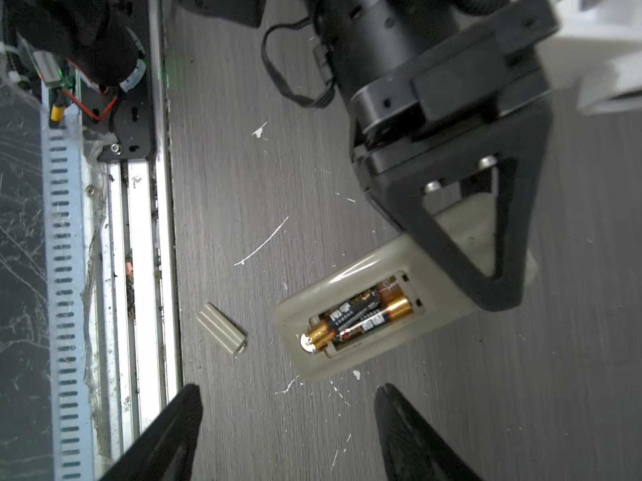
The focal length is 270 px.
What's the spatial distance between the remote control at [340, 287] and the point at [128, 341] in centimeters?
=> 26.1 cm
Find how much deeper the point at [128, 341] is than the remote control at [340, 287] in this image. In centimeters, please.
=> 12.2 cm
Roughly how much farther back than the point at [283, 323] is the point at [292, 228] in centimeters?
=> 15.5 cm
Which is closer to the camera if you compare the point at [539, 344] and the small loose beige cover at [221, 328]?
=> the small loose beige cover at [221, 328]
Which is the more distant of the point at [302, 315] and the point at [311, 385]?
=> the point at [311, 385]
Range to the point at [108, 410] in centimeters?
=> 25.6 cm
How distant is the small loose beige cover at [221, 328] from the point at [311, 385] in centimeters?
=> 11.6 cm
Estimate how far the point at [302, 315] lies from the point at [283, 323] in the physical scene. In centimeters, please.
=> 1.2 cm
